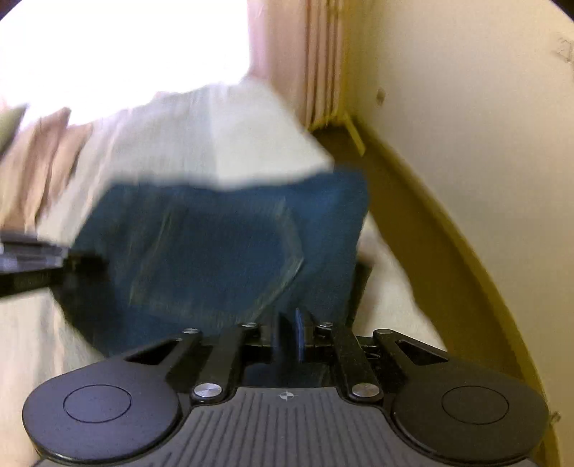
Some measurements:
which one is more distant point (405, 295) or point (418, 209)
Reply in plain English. Point (418, 209) is further.
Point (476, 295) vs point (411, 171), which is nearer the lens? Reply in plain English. Pretty sure it's point (476, 295).
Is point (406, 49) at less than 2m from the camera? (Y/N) Y
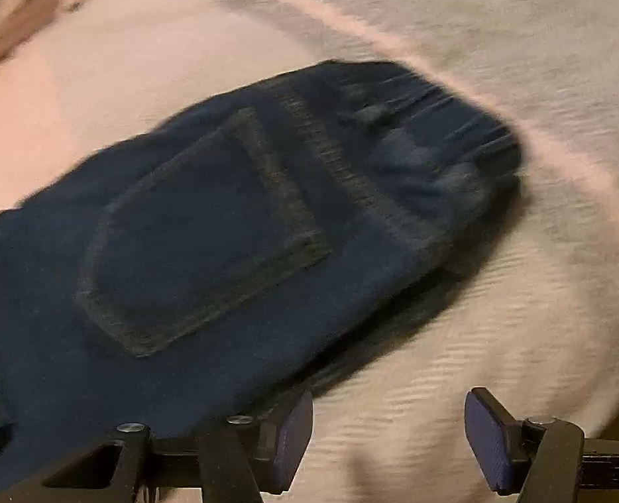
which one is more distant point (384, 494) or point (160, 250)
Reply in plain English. Point (160, 250) is further.
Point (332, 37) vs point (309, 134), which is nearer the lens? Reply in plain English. Pretty sure it's point (309, 134).
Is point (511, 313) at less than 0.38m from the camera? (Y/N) Y
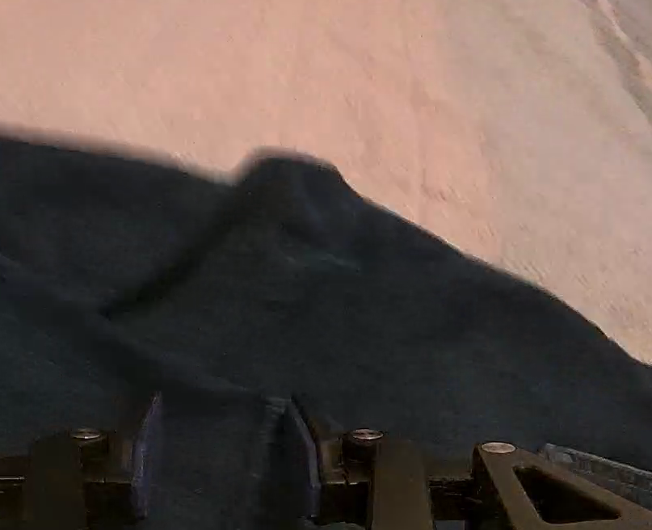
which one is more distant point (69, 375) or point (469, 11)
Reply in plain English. Point (469, 11) is further.
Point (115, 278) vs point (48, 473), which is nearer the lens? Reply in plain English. Pretty sure it's point (48, 473).
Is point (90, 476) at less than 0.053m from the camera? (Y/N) N
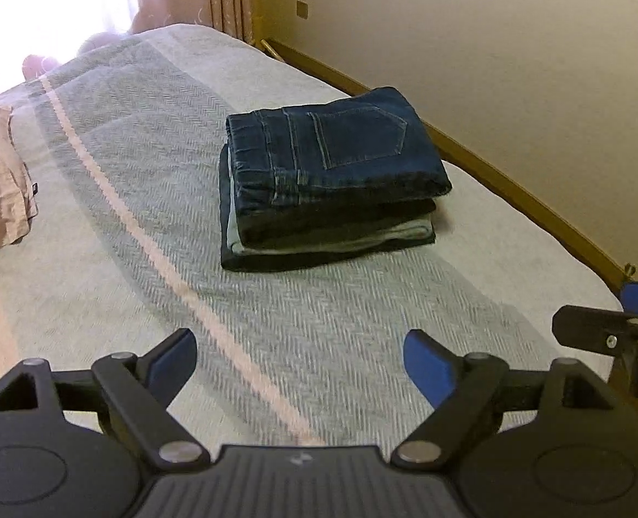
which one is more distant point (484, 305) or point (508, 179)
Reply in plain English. Point (508, 179) is further.
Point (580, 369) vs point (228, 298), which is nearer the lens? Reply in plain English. Pretty sure it's point (580, 369).
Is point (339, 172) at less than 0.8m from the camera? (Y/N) Y
